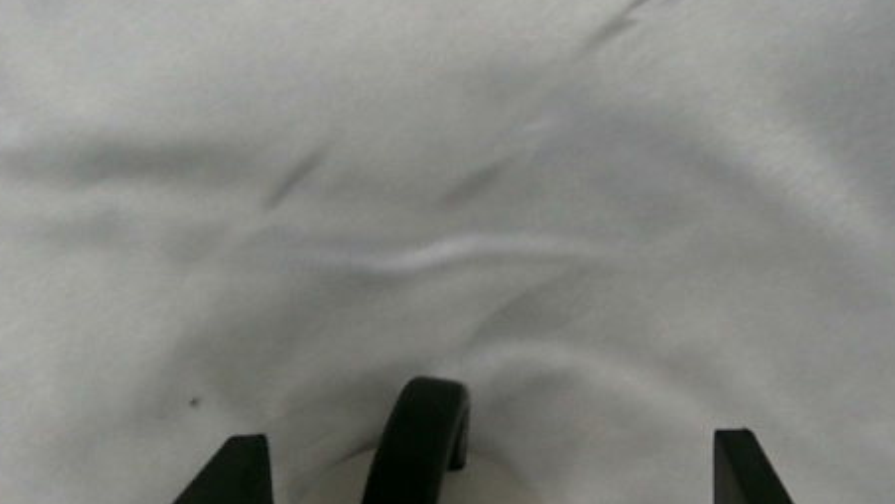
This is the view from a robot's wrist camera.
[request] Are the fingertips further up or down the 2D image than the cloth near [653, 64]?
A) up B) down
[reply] B) down
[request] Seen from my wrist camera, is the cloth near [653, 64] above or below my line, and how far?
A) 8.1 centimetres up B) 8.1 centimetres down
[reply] A) 8.1 centimetres up
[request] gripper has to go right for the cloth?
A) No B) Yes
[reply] B) Yes
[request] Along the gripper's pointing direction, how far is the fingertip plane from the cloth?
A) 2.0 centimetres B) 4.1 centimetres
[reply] B) 4.1 centimetres
